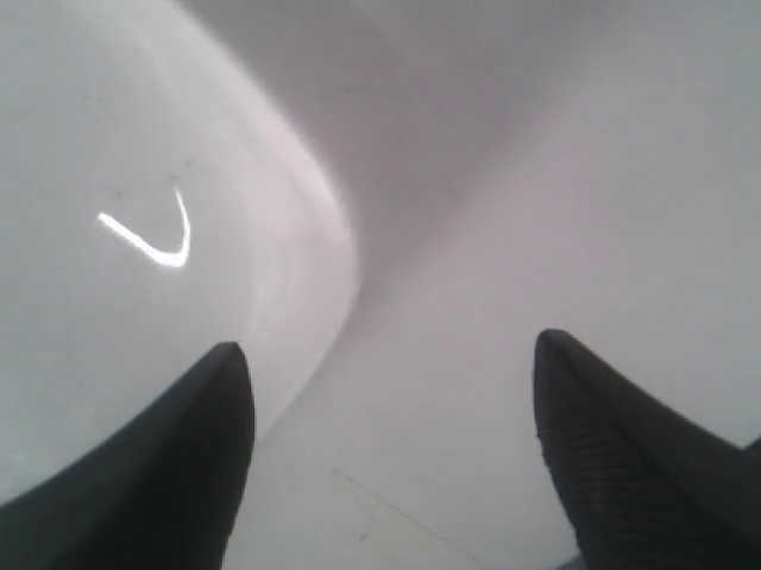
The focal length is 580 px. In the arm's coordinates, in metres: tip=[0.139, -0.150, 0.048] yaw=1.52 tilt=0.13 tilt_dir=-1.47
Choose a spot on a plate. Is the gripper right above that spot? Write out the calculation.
Plate: at (118, 143)
Going straight down, the gripper lands at: (400, 296)
Gap right in the picture ≈ -0.082 m
Gap up in the picture ≈ 0.041 m
Picture right, in the arm's axes = (cos(yaw), sin(yaw)) = (cos(1.52), sin(1.52)) = (0.051, 0.999)
Picture up, in the arm's axes = (-sin(yaw), cos(yaw)) = (-0.999, 0.051)
Move = gap right · picture right + gap up · picture up = -0.082 · (0.051, 0.999) + 0.041 · (-0.999, 0.051) = (-0.045, -0.080) m
New position = tip + move = (0.139, -0.150) + (-0.045, -0.080) = (0.094, -0.230) m
Length of the move = √((-0.045)² + (-0.080)²) = 0.092 m
Lined up (within 0.02 m)? 0.092 ≥ 0.02, so no
